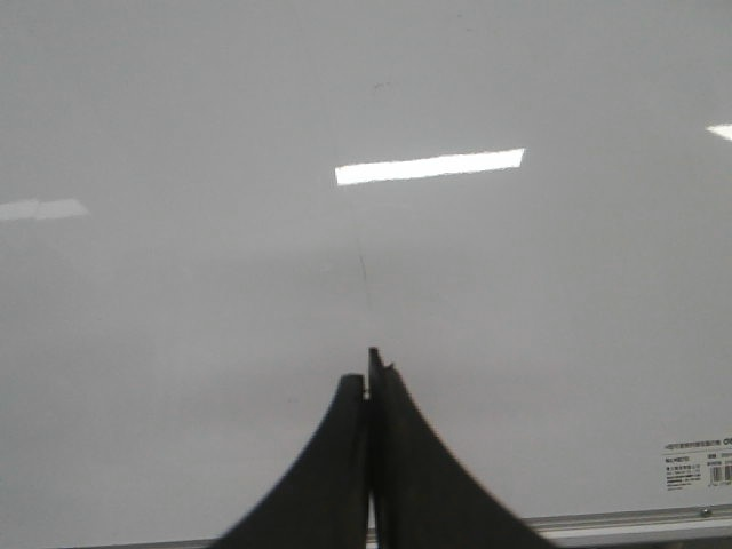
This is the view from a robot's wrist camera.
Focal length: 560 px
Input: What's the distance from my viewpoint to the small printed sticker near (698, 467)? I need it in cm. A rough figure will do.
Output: 31 centimeters.
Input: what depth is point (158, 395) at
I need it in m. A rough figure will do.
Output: 0.32 meters.
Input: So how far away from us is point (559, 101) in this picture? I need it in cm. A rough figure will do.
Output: 30 centimeters.
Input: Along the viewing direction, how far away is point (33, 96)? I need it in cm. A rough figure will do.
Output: 31 centimeters.
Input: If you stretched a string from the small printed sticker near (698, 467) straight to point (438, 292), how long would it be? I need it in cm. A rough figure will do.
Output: 17 centimeters.
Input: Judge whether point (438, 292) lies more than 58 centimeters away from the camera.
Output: No.
